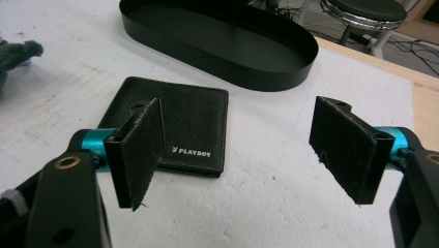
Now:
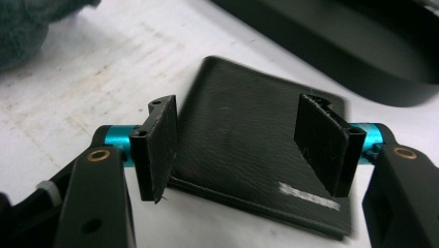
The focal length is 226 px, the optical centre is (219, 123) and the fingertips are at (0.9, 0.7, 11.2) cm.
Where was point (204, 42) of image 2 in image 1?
[129, 69]
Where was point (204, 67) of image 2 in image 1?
[124, 85]
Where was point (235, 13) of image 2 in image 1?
[153, 46]
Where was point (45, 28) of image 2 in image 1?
[4, 74]
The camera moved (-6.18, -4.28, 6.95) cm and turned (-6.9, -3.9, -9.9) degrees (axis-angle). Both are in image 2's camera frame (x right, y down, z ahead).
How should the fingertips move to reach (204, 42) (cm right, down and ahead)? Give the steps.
In image 1: (129, 69)
Lens distortion: small
Without the rotation = (129, 69) rotated by (6.9, 3.9, 9.9) degrees = (156, 27)
Disparity in x = 156 - 204 = -48 px
Pixels from centre = 156 - 219 = -63 px
Depth = (focal length · move right - pixels from centre · move ahead) / disparity = (226 · (-6.18) - (-63) · 6.95) / (-48) = (-1396.68 - (-437.85)) / (-48) = -958.83 / (-48) = 20.0 cm
Right of the camera = (x - centre x) · depth / focal length = (204 - 219) · 20.0 / 226 = -1.3 cm
Down from the camera = (y - centre y) · depth / focal length = (42 - 123) · 20.0 / 226 = -7.2 cm
From the fingertips = (right, down, depth) - fingertips = (-1.3, -7.2, 20.0) - (0.9, 0.7, 11.2) = (-2.2, -7.9, 8.8) cm
Between the fingers? no
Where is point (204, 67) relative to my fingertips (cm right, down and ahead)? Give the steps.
In image 1: (124, 85)
Lens distortion: small
Without the rotation = (124, 85) rotated by (6.9, 3.9, 9.9) degrees = (149, 43)
Disparity in x = 149 - 204 = -55 px
Pixels from centre = 149 - 219 = -70 px
Depth = (focal length · move right - pixels from centre · move ahead) / disparity = (226 · (-6.18) - (-70) · 6.95) / (-55) = (-1396.68 - (-486.5)) / (-55) = -910.18 / (-55) = 16.5 cm
Right of the camera = (x - centre x) · depth / focal length = (204 - 219) · 16.5 / 226 = -1.1 cm
Down from the camera = (y - centre y) · depth / focal length = (67 - 123) · 16.5 / 226 = -4.1 cm
From the fingertips = (right, down, depth) - fingertips = (-1.1, -4.1, 16.5) - (0.9, 0.7, 11.2) = (-2.0, -4.8, 5.3) cm
Between the fingers? no
